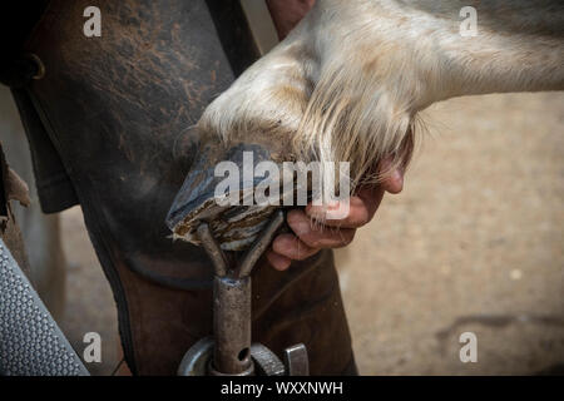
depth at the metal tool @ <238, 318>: 43 inches
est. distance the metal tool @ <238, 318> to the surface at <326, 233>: 5 inches
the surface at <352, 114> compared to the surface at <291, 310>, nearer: the surface at <352, 114>
